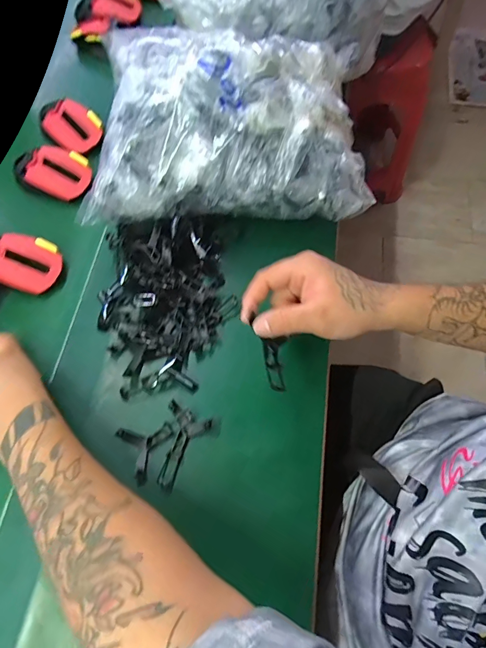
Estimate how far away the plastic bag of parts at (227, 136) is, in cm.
45.5
